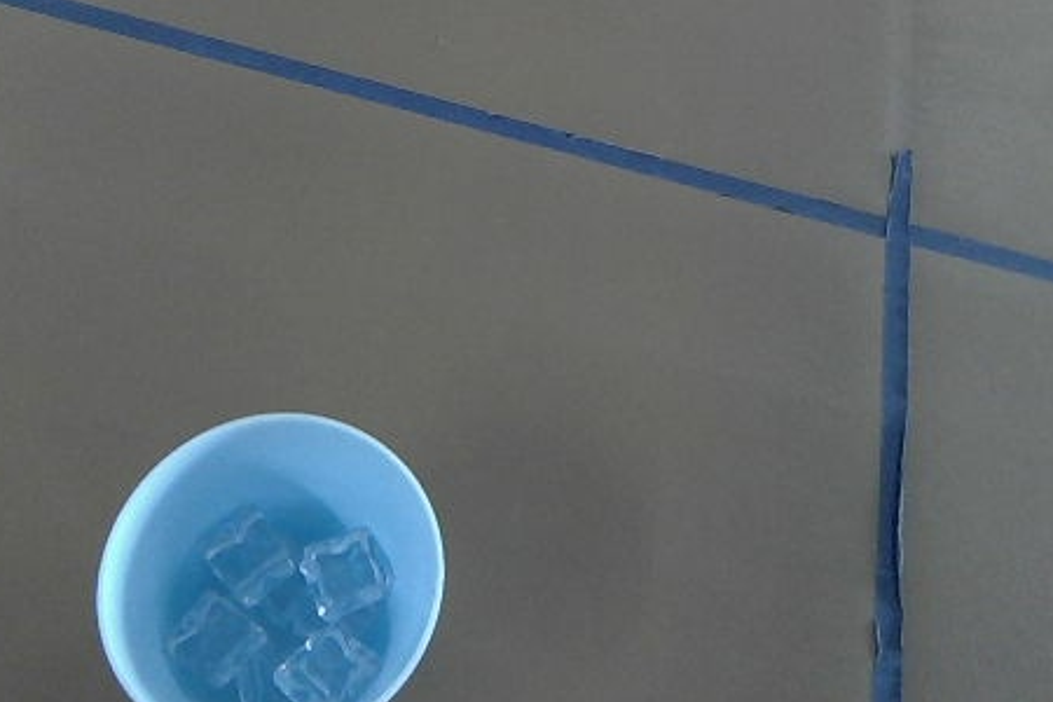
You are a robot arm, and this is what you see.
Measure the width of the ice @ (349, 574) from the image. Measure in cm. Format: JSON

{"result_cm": 2.2}

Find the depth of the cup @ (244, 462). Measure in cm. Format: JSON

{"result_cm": 27.8}

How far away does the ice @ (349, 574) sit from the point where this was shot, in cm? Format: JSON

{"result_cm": 29.8}

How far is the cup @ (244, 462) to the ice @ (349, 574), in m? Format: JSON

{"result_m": 0.047}

